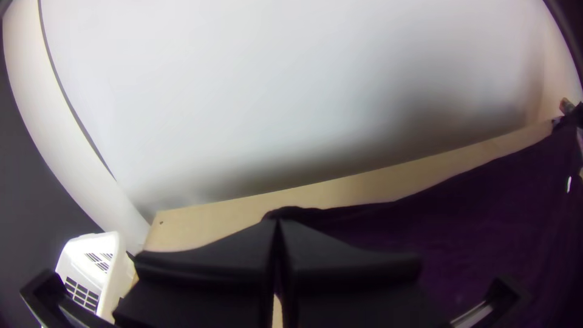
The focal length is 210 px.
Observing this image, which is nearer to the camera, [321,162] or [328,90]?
[328,90]

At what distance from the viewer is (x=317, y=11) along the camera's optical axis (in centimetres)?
29.7

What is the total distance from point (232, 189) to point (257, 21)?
1.409 ft

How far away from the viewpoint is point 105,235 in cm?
27.0

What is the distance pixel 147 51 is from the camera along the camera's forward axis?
1.115ft

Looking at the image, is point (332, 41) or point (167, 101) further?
point (167, 101)

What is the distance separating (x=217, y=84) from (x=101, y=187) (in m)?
0.71

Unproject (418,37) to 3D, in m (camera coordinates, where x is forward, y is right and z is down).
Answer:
(0.294, 0.291, -0.269)

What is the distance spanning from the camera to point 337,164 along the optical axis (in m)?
0.50

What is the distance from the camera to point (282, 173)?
1.740 feet

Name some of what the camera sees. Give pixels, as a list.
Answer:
- shirt [485, 225]

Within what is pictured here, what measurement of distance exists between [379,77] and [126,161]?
0.73 metres

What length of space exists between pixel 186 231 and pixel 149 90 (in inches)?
13.61

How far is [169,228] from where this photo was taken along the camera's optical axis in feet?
0.93

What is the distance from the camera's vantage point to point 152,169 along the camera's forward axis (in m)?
0.56

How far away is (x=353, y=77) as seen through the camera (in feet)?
1.22

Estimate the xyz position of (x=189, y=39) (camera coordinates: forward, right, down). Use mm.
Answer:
(332, -172, -255)

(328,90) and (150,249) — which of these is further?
(328,90)
